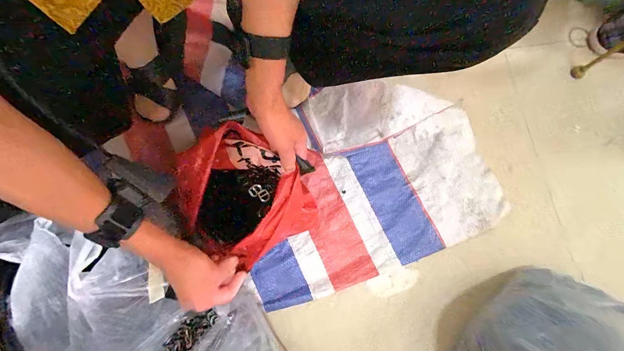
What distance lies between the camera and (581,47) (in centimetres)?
58.7

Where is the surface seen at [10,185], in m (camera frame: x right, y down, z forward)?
(-0.224, 0.007, 0.209)

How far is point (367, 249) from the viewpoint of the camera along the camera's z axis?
1.571 ft

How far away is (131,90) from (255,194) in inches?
10.38

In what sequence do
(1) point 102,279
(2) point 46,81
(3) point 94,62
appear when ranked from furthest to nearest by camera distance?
(3) point 94,62, (2) point 46,81, (1) point 102,279

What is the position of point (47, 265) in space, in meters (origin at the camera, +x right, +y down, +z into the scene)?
(-0.298, 0.101, 0.317)

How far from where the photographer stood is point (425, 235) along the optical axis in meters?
0.486

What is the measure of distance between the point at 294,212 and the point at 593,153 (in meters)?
0.580

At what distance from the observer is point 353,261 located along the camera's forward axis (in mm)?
473

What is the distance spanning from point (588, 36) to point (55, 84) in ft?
3.136

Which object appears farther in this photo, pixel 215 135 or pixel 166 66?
pixel 166 66

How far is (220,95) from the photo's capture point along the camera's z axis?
530 millimetres

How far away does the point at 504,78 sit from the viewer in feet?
1.910

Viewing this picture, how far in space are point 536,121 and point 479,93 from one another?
0.398 feet

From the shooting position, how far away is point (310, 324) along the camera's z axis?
0.459 metres

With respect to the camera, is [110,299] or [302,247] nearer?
[110,299]

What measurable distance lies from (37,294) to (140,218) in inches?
6.48

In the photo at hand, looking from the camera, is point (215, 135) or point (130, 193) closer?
point (130, 193)

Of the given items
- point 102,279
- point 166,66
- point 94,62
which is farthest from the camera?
point 166,66

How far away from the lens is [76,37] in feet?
1.313

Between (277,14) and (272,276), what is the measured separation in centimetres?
37.5

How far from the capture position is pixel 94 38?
16.28 inches

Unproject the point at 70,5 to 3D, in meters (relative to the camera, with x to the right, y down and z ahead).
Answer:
(-0.235, -0.165, 0.273)
